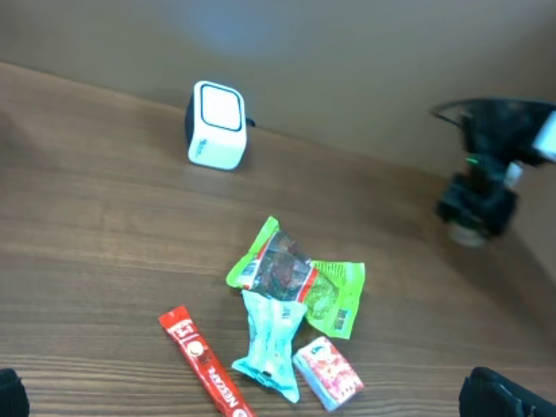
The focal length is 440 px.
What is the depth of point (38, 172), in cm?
56.1
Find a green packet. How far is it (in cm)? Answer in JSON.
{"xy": [275, 271], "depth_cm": 56.3}
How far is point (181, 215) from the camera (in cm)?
61.5
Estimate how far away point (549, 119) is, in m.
0.524
